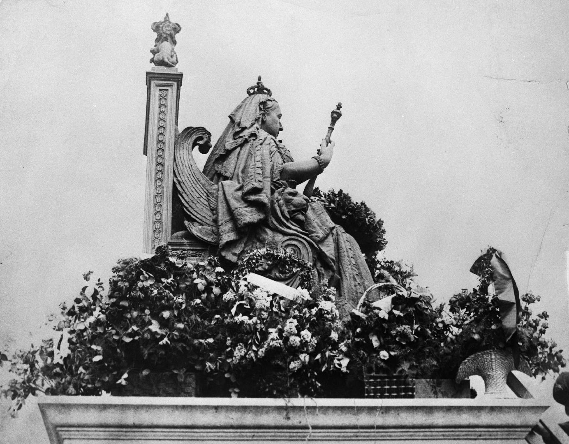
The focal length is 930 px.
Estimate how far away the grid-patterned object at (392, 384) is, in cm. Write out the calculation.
Edge pixels: (364, 386), (414, 386)
Physical size ≈ 33.9 cm
Size in the image = 414 - 364 = 50 px
Depth = focal length · physical size / size in the image = 930 · 33.9 / 50 = 630.5 cm
